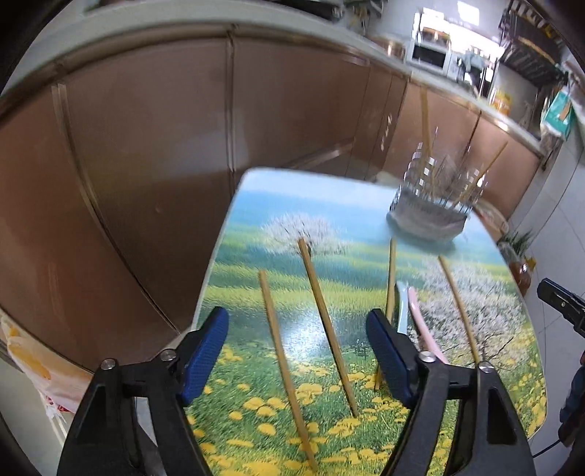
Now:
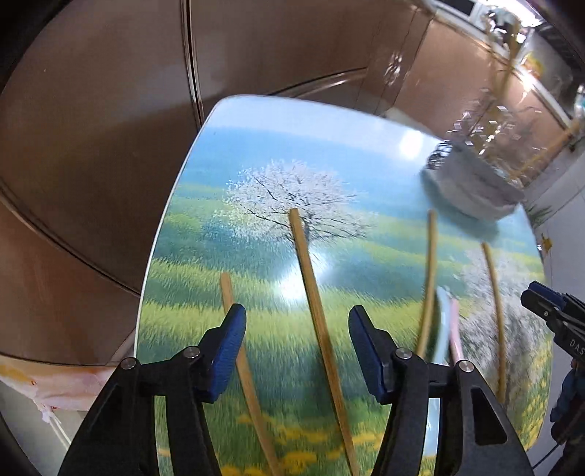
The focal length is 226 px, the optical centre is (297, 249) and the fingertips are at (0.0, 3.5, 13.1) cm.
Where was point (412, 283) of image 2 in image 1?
[379, 279]
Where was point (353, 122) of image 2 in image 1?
[340, 187]
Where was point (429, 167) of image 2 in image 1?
[391, 210]
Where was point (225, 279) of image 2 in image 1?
[263, 273]
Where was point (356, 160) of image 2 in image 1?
[339, 211]
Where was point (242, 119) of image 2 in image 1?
[265, 185]
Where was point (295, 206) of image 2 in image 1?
[301, 237]
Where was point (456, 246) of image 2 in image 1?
[414, 258]
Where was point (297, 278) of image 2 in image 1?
[304, 275]
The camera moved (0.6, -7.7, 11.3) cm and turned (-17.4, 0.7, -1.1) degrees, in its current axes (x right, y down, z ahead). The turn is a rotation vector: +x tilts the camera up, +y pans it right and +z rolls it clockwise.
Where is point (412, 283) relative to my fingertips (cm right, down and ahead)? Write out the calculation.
In image 1: (379, 279)
Lens distortion: noticeable, but triangulation still works here
Without the rotation = (379, 279) rotated by (17.4, -0.7, 1.1) degrees = (376, 211)
Disparity in y = 211 − 283 = -72 px
Pixels from centre = 211 − 249 = -38 px
Depth = (focal length × move down − pixels from centre × move ahead) ÷ disparity = (226 × (-7.7) − (-38) × 11.3) ÷ (-72) = (-1740.2 − (-429.4)) ÷ (-72) = -1310.8 ÷ (-72) = 18.2 cm
Right of the camera ≈ 10.4 cm
Down from the camera ≈ 3.0 cm
From the fingertips = (right, down, depth) − fingertips = (10.4, 3.0, 18.2) − (0.0, 3.5, 13.1) = (10.4, -0.5, 5.1) cm
Between the fingers? no
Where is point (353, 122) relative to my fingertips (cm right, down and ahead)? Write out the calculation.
In image 1: (340, 187)
Lens distortion: too large to triangulate
Estimated depth ≈ 26.4 cm
Right of the camera ≈ 7.6 cm
Down from the camera ≈ -17.1 cm
From the fingertips = (right, down, depth) − fingertips = (7.6, -17.1, 26.4) − (0.0, 3.5, 13.1) = (7.6, -20.6, 13.3) cm
Between the fingers? no
